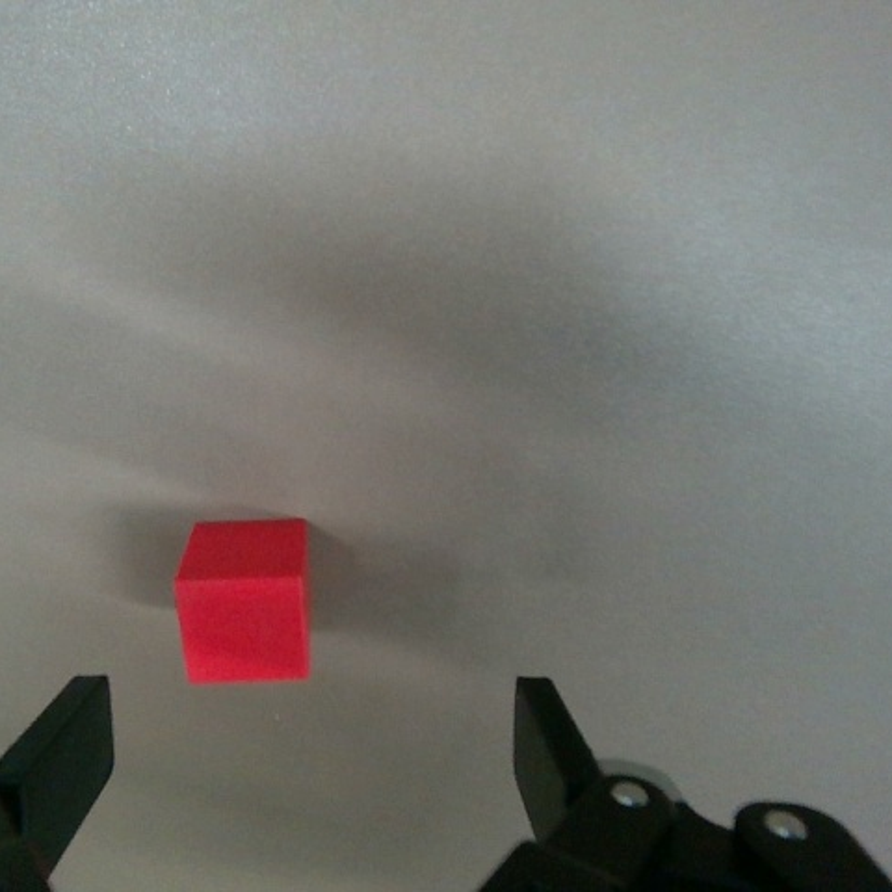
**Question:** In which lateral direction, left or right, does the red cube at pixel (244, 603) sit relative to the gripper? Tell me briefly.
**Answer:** Compared with the jaws, the red cube at pixel (244, 603) is off to the left.

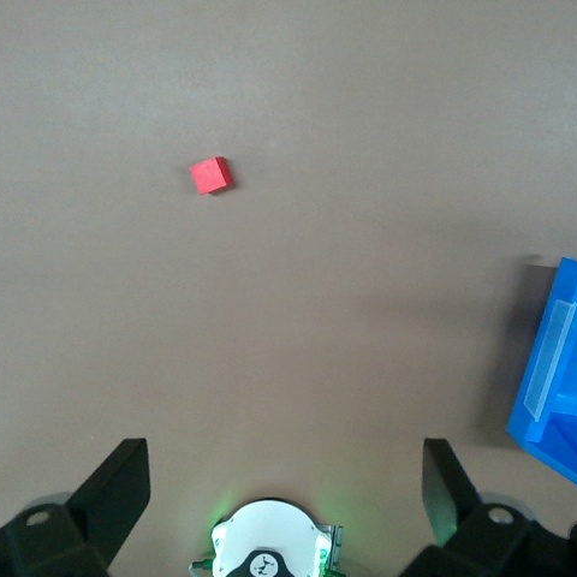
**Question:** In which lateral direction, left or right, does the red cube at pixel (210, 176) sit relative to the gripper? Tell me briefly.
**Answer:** Compared with the jaws, the red cube at pixel (210, 176) is off to the left.

